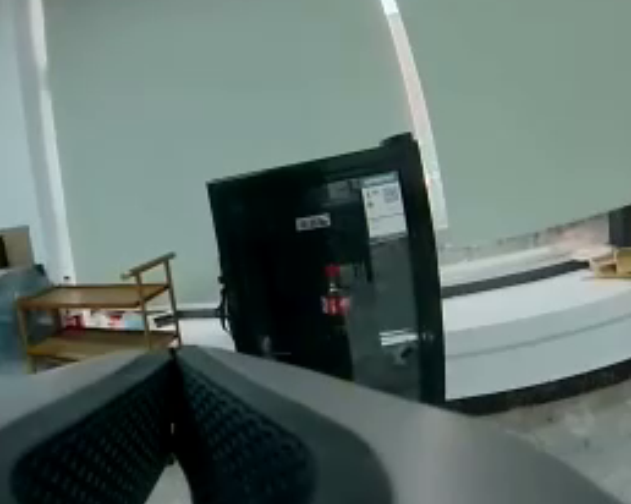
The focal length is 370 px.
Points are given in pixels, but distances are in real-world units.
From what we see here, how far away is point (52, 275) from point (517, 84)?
6.857 ft

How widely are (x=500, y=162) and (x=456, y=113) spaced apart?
9.38 inches

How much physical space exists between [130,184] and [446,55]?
4.601 ft

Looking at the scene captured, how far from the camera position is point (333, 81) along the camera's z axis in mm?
1348

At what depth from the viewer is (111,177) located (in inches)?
58.52

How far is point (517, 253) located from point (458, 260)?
0.987 feet

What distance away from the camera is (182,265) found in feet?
5.17

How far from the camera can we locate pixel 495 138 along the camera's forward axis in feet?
4.40

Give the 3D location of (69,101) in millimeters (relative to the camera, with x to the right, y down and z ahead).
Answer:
(-1157, -710, 1405)

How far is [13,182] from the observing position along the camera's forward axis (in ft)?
4.40

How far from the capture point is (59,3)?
1.27m

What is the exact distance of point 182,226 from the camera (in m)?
1.53

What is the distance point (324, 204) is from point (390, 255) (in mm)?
139

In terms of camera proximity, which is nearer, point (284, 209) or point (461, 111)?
point (284, 209)

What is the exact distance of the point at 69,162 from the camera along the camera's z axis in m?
1.48

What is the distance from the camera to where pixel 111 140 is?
1446mm

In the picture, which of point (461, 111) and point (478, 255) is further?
point (478, 255)

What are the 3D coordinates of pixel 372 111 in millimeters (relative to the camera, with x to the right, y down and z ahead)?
(234, -513, 1373)

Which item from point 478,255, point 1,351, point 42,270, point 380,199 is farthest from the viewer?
point 478,255

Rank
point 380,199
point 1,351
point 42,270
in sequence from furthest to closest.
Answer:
point 42,270 → point 1,351 → point 380,199

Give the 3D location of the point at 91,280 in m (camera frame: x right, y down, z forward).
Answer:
(-1.083, 0.182, 1.627)

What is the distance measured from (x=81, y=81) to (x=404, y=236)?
162.2cm

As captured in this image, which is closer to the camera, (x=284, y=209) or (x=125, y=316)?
(x=284, y=209)
